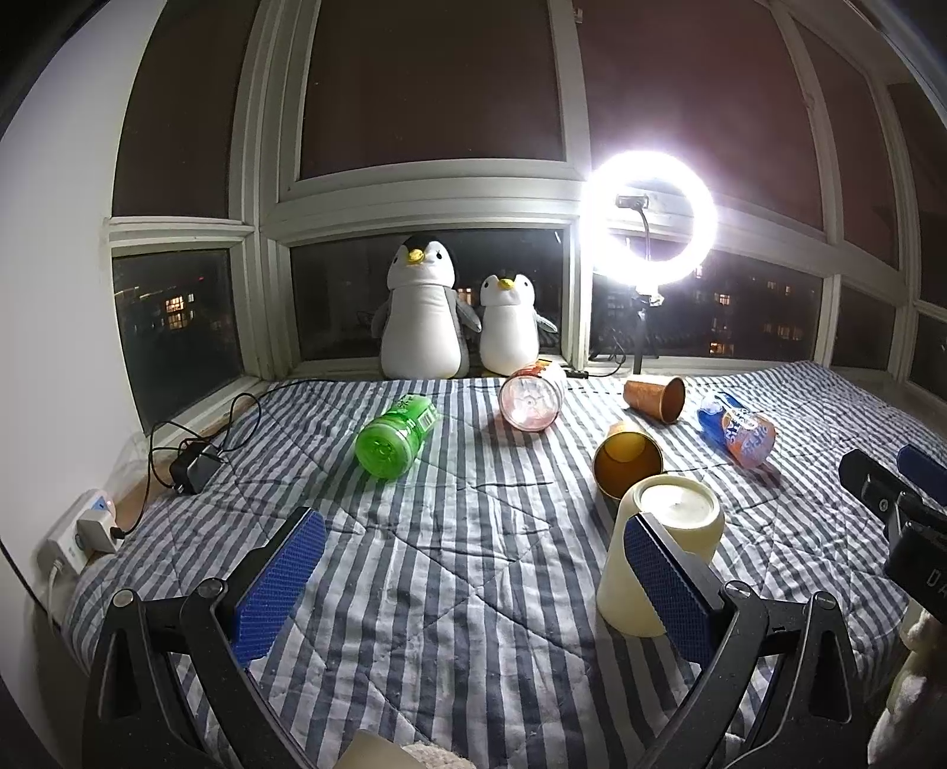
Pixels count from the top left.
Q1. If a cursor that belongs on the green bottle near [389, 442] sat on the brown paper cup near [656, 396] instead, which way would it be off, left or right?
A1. right

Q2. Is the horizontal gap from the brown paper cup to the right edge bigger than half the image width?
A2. no

